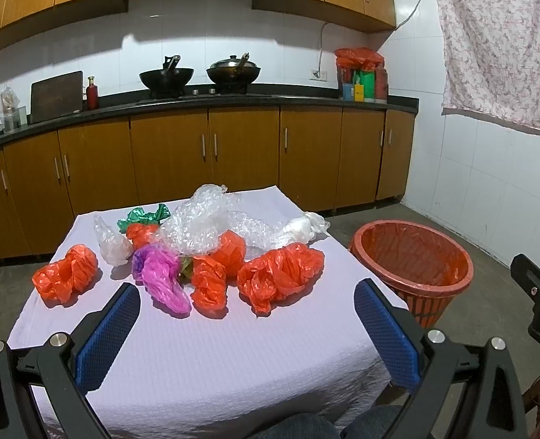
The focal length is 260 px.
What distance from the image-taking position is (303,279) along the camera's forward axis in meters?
0.335

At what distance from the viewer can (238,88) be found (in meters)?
1.376

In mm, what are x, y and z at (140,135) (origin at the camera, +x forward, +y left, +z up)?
(1043, 594, 390)

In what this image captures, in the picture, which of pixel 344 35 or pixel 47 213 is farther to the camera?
pixel 344 35

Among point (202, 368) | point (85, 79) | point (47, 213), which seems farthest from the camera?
point (85, 79)

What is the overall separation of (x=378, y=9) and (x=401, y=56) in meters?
0.431

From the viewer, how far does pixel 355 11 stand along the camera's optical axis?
1343 mm

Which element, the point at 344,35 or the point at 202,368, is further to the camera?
the point at 344,35

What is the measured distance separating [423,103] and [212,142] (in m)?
1.582

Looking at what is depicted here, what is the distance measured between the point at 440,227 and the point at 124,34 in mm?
2587

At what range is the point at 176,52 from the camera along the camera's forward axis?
137.3cm

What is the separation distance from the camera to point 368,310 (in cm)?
9.7

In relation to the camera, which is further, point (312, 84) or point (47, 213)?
point (312, 84)

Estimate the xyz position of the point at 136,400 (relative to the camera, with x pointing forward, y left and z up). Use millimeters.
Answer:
(188, 130, -188)

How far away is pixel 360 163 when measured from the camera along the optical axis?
1.612 meters

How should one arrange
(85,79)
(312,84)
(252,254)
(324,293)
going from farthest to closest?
(312,84) → (85,79) → (252,254) → (324,293)

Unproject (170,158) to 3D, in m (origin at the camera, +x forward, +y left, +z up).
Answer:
(1.149, 0.474, 0.291)

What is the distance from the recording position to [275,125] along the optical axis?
50.75 inches

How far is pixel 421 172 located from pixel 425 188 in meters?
0.126

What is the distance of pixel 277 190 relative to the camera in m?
0.686

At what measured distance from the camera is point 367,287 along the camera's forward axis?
0.100m

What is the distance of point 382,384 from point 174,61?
136.1 cm

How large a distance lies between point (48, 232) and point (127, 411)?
133.1cm
